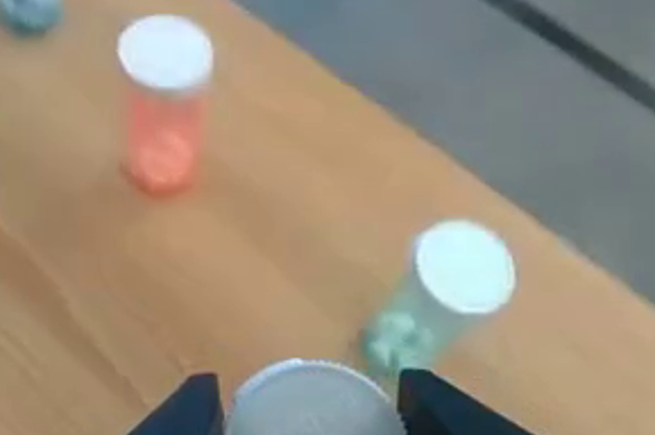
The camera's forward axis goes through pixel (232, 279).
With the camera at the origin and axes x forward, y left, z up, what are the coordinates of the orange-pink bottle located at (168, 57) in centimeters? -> (20.4, 2.1, 6.1)
